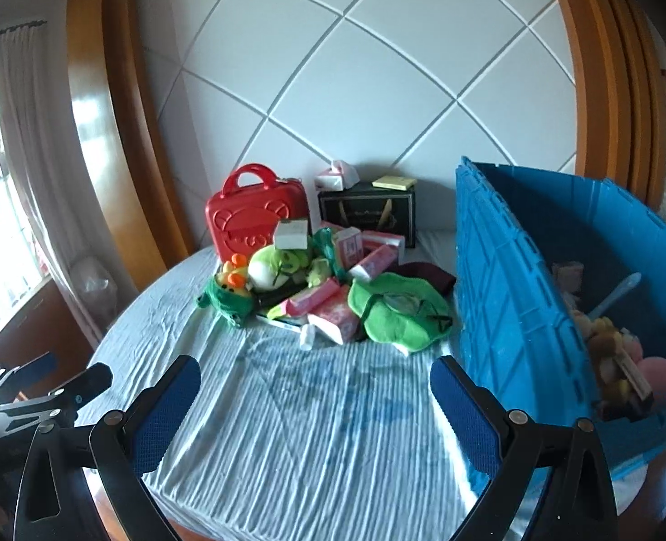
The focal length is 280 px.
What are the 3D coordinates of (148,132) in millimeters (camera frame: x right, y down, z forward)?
(-654, -502, 753)

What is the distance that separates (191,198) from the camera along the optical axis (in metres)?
0.998

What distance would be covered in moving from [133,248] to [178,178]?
1.241 ft

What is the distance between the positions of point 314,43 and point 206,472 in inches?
41.52

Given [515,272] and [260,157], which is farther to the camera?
[260,157]

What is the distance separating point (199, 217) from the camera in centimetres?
103.9

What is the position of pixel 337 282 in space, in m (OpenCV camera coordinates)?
(0.011, 0.026, 0.608)

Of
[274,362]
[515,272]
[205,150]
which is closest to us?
[515,272]

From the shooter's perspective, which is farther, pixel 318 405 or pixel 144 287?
pixel 144 287

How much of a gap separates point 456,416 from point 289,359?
46.8 centimetres

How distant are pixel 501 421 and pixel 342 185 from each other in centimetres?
74.1

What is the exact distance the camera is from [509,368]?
16.7 cm

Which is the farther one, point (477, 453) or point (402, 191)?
point (402, 191)

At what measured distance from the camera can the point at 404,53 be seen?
61.1 centimetres

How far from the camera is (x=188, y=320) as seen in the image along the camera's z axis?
641 millimetres

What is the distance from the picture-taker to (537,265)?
16.9cm

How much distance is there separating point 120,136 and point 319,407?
111.1cm

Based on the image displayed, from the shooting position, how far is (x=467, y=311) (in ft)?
1.255

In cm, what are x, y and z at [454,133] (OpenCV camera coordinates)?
(37.2, -41.3, 71.9)

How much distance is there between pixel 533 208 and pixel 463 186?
0.234 metres

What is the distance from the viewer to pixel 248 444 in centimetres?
36.6

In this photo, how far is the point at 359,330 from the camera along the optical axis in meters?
0.526

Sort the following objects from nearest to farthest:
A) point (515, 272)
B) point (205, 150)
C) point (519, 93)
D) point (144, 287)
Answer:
1. point (515, 272)
2. point (519, 93)
3. point (205, 150)
4. point (144, 287)
